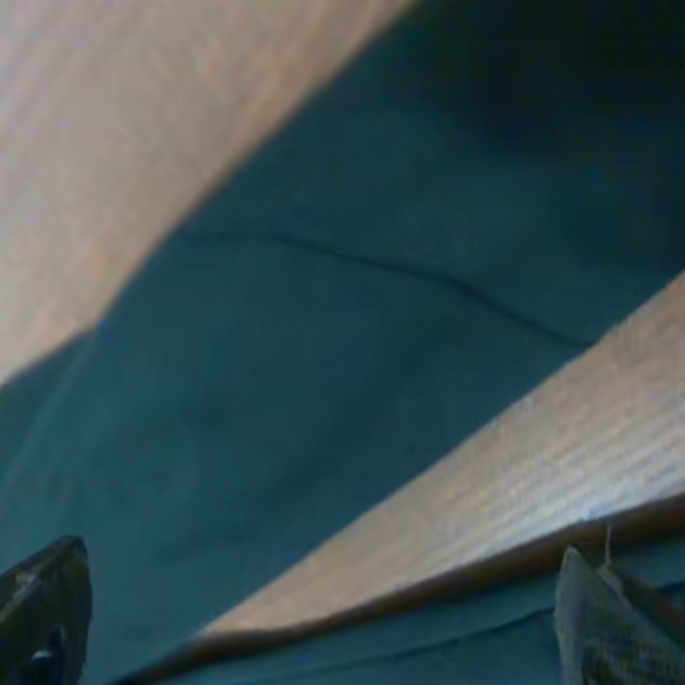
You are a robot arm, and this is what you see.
Is the dark fabric at pixel (544, 140) leftward or rightward of the gripper? Reply in plain English.
Right, as far as I can tell.
Find the distance between the dark fabric at pixel (544, 140) and the camera. (Unit: inches) Reply in plain English.
It's about 6.9 in away.
Seen from my wrist camera, is the dark fabric at pixel (544, 140) above or below my line, and how far in inches? Reply in plain English.
Jog 2.0 in up.
